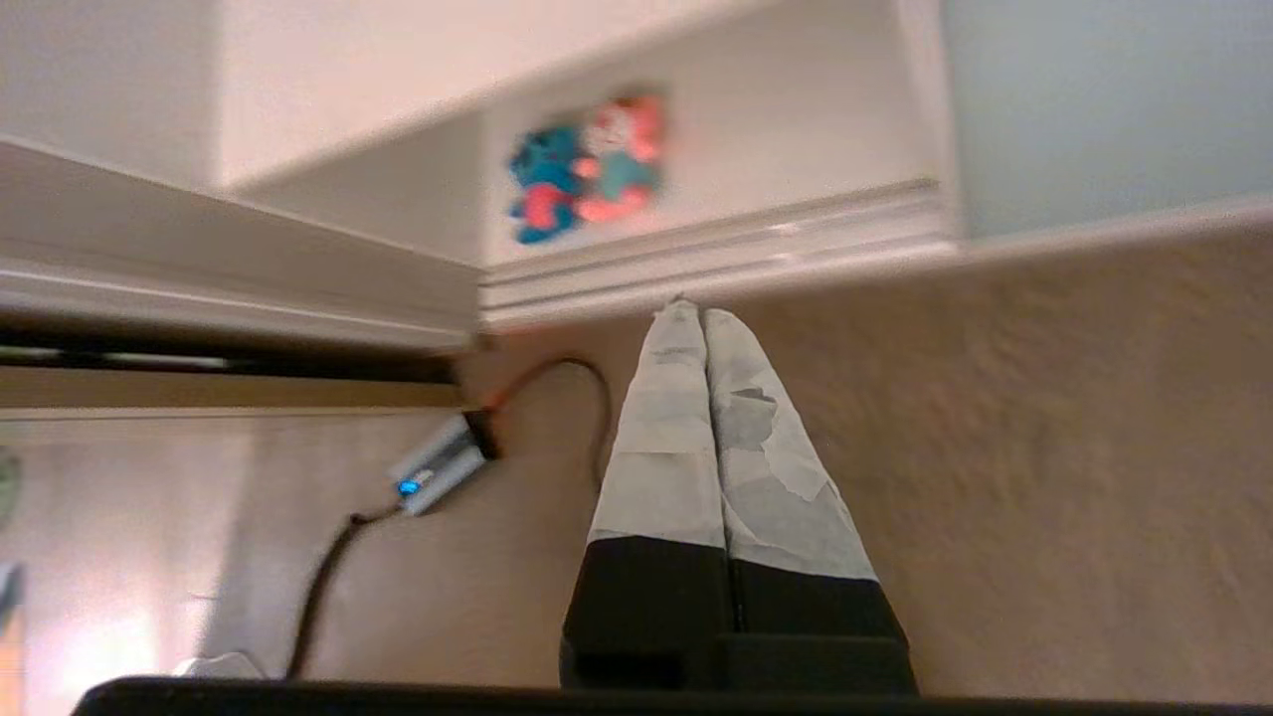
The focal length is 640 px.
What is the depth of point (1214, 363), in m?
0.74
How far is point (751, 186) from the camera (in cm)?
92.9
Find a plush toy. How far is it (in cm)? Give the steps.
Position in the image: (545, 155)
Opposite edges: (544, 131), (546, 239)
Apparent size = √((546 − 544)² + (239 − 131)²) = 108 px
Actual size ≈ 17.0 cm
Depth = focal length × actual size ÷ apparent size = 640 × 17.0 ÷ 108 = 100.7 cm
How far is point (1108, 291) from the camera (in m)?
0.80
